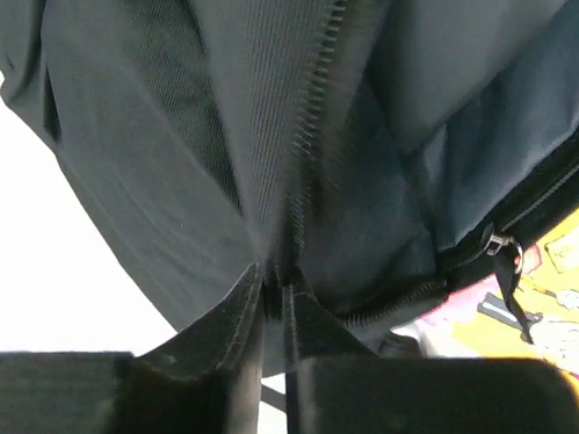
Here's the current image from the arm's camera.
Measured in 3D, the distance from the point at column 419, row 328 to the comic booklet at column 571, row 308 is 8.6 centimetres.
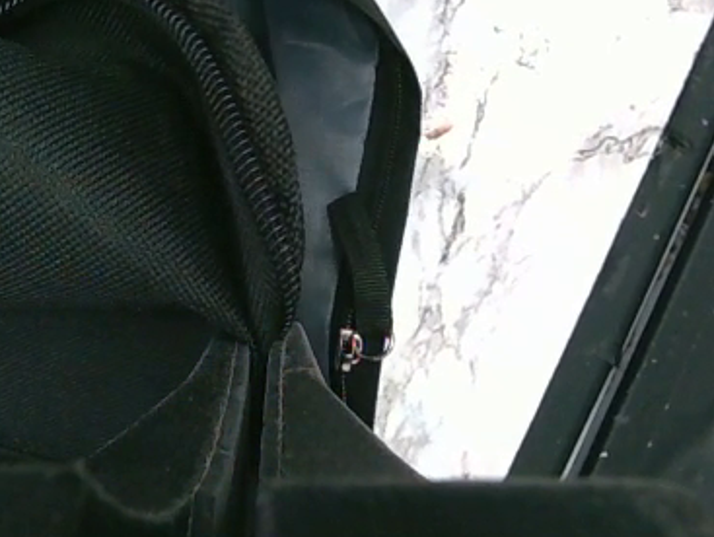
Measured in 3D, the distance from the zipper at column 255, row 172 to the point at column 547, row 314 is 21.8 centimetres.
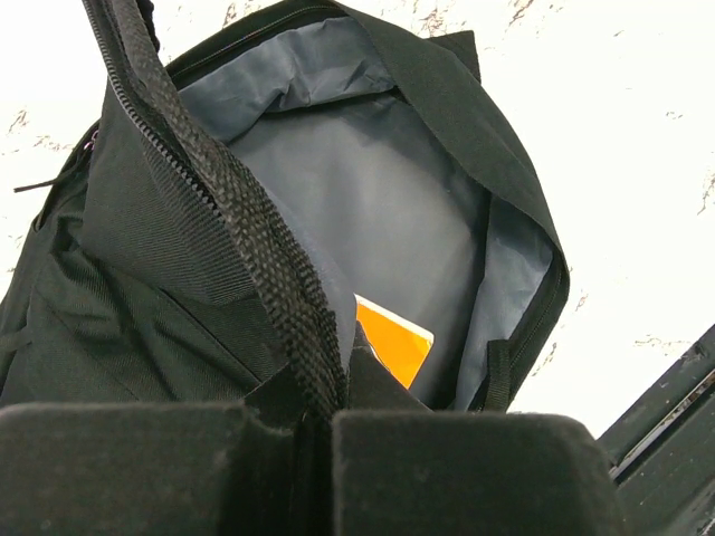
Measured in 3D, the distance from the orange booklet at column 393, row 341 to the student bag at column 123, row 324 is 16.2 centimetres.
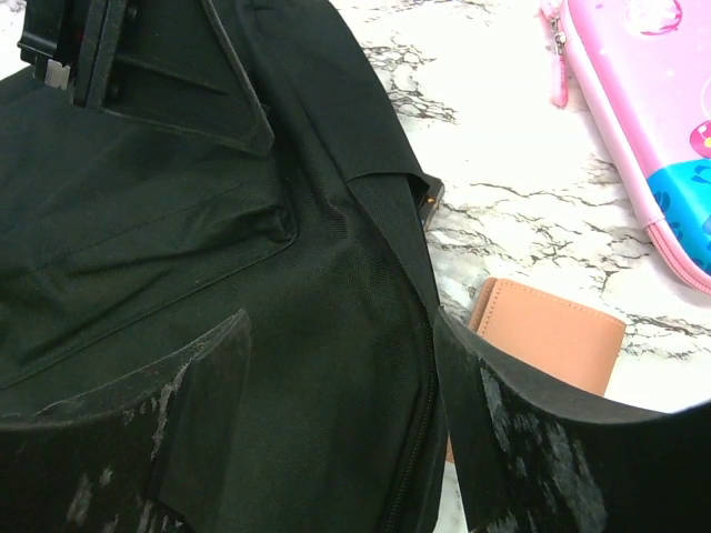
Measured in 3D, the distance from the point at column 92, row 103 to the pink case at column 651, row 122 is 26.9 centimetres.
